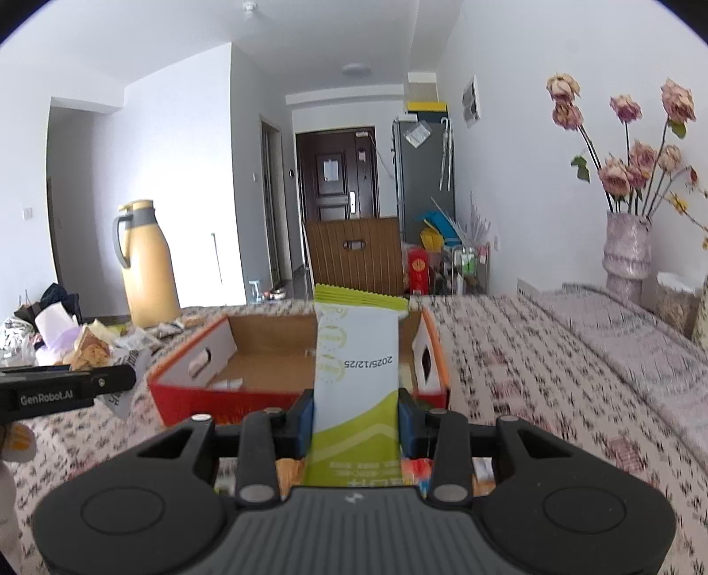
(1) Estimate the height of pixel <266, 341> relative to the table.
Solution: 2.3 cm
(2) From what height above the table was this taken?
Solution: 23.1 cm
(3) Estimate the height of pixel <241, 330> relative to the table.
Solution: 4.3 cm
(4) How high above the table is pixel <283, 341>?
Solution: 2.3 cm
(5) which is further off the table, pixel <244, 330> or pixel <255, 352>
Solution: Pixel <244, 330>
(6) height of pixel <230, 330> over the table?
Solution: 4.4 cm
